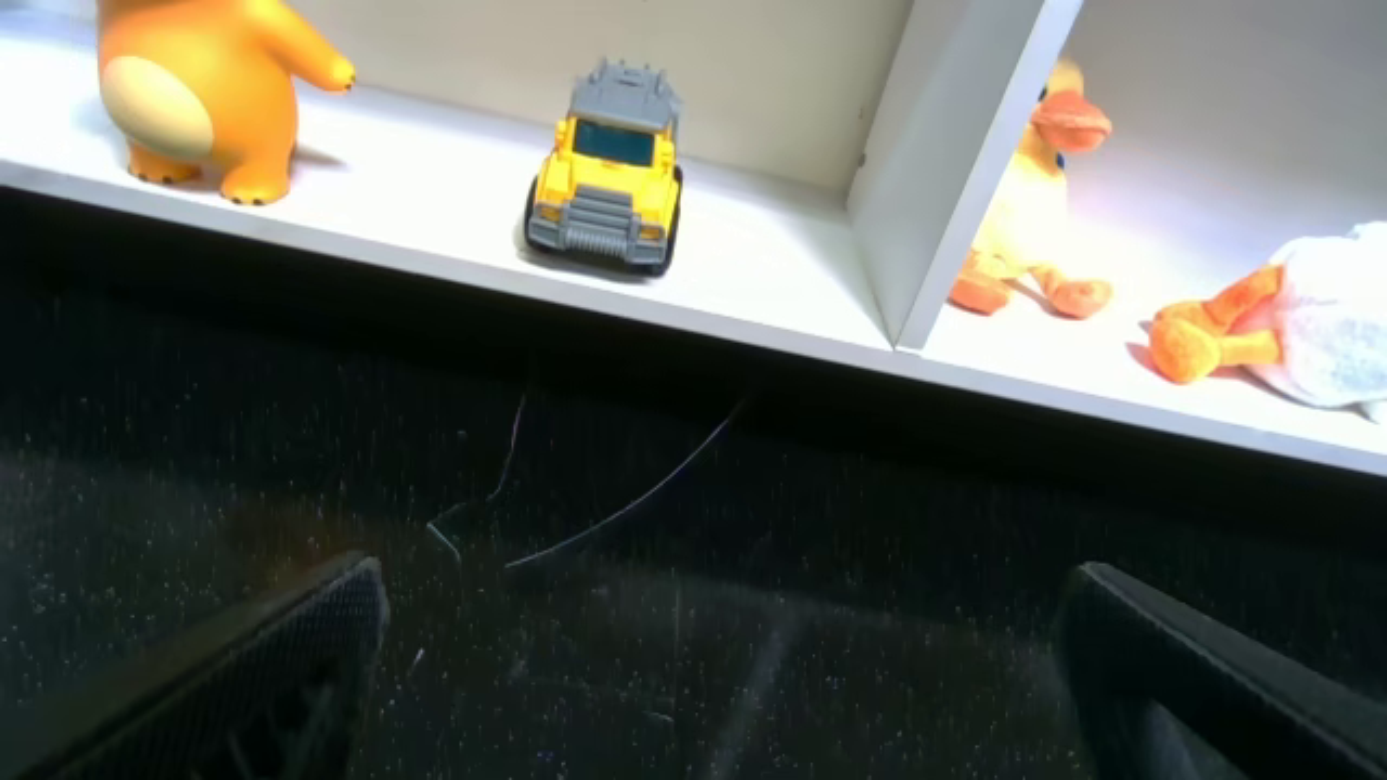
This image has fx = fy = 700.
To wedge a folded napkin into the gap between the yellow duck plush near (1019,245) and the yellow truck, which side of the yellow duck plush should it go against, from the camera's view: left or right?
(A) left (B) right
A
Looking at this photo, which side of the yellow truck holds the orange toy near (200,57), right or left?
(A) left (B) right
A
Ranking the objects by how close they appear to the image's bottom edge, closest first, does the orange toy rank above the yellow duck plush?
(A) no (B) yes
A
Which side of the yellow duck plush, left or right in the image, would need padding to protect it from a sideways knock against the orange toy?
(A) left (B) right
A
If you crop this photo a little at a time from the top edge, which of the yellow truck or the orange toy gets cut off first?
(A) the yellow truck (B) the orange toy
B
